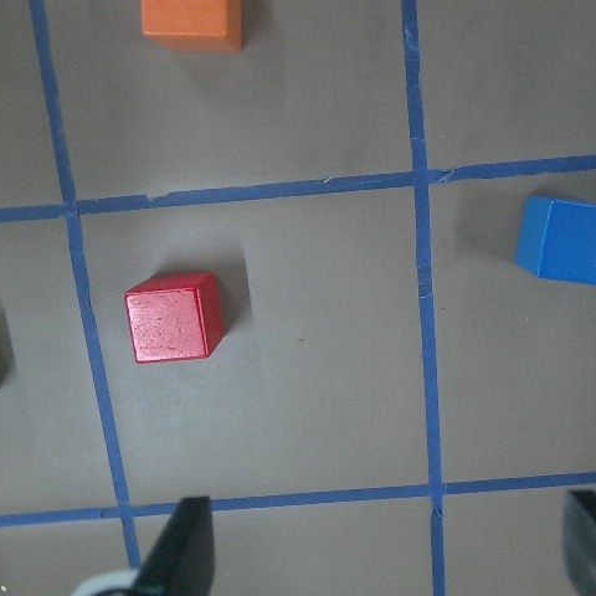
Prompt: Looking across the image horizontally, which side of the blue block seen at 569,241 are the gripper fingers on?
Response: Left

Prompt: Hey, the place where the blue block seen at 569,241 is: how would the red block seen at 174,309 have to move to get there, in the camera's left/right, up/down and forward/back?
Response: Right 0.245 m; up 0.042 m; back 0.013 m

